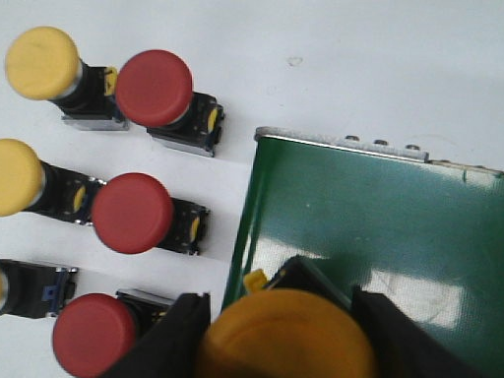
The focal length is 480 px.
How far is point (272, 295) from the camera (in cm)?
10.6
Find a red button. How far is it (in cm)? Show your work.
Position in the image: (154, 86)
Edge pixels: (116, 88), (192, 88)
Apparent size = 192 - 116 = 76 px
Actual size: about 3.6 cm
Depth = focal length * actual size / apparent size = 480 * 3.6 / 76 = 22.7 cm
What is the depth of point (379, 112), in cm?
29.2
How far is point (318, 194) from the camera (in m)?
0.218
